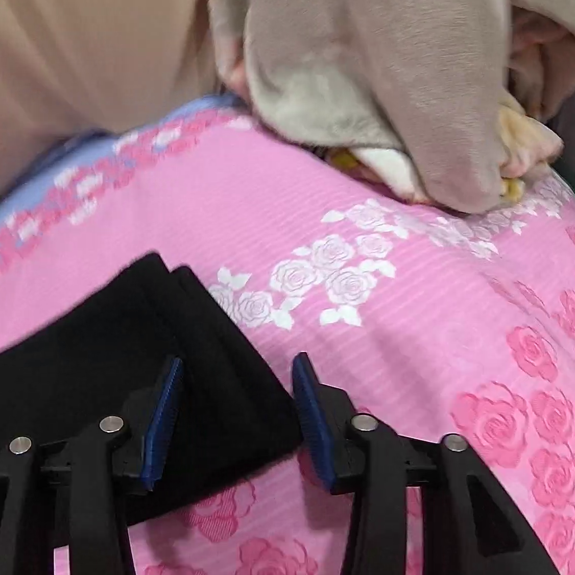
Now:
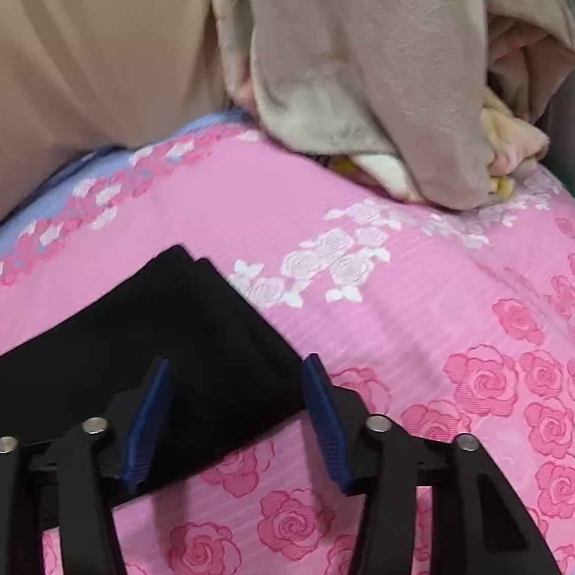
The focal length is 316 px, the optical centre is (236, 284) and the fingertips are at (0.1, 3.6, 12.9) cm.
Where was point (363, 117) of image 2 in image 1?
[366, 107]
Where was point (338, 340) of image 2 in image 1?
[334, 371]
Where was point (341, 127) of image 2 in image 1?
[342, 117]
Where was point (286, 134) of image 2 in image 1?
[281, 122]
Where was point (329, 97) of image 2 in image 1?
[329, 84]
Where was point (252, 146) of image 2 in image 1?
[243, 134]
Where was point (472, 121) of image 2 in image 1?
[488, 118]
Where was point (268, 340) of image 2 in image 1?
[253, 369]
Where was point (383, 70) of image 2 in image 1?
[391, 57]
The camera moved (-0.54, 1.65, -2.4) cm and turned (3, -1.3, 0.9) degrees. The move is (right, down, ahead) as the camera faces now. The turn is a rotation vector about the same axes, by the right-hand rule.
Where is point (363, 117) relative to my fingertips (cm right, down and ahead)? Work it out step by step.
In image 1: (366, 107)
Lens distortion: too large to triangulate
Depth by eye ≈ 25.0 cm
Right of the camera ≈ 11.9 cm
Down from the camera ≈ -15.8 cm
Offset = (right, down, depth) - fingertips = (11.9, -15.8, 25.0) - (0.1, 3.6, 12.9) = (11.8, -19.4, 12.1) cm
Would closing now pinch that exact spot? no
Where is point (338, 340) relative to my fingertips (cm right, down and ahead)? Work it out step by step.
In image 1: (334, 371)
Lens distortion: small
Without the rotation = (334, 371) rotated by (-3, 1.3, -0.9) degrees = (345, 388)
Parallax in y = 388 - 340 = 48 px
Pixels from centre = 388 - 284 = 104 px
Depth = (focal length * move down - pixels from centre * move ahead) / parallax = (316 * 1.65 - 104 * (-2.4)) / 48 = (521.4 - (-249.6)) / 48 = 771 / 48 = 16.1 cm
Right of the camera ≈ 5.5 cm
Down from the camera ≈ 3.0 cm
Offset = (right, down, depth) - fingertips = (5.5, 3.0, 16.1) - (0.1, 3.6, 12.9) = (5.4, -0.6, 3.2) cm
Would closing now pinch that exact spot? no
